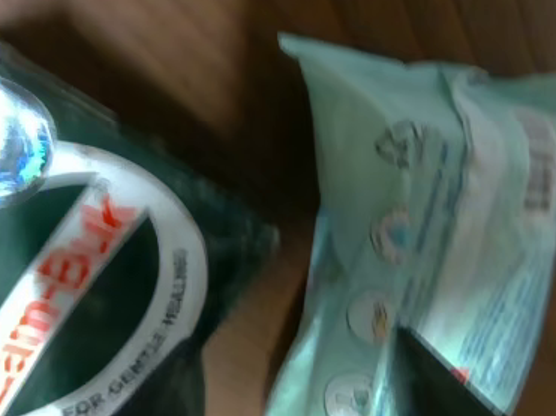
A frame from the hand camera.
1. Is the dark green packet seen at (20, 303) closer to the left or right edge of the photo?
Left
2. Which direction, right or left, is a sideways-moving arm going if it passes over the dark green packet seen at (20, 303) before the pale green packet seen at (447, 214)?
Right
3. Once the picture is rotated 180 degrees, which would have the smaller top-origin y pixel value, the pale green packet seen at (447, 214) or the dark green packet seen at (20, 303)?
The dark green packet
